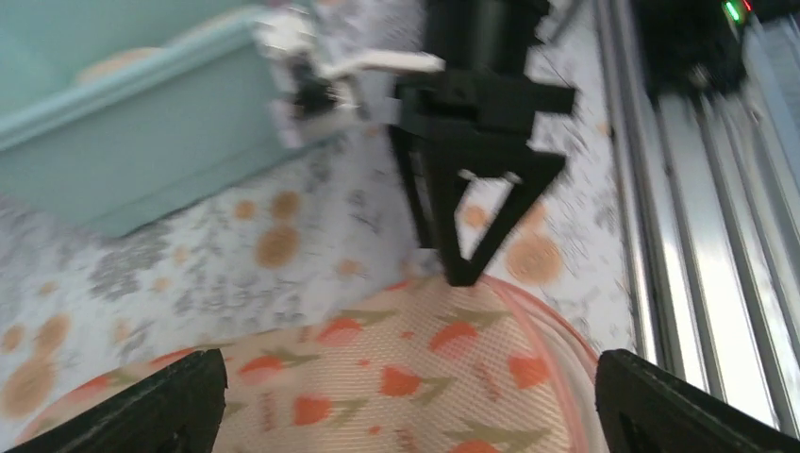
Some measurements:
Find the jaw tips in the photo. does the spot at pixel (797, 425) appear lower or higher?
lower
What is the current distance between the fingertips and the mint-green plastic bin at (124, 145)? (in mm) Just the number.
290
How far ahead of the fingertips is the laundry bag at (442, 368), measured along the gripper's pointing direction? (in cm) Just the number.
9.9
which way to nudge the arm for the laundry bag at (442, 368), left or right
right
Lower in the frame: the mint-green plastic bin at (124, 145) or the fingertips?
the fingertips
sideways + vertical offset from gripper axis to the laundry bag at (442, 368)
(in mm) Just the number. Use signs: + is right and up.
20, -95
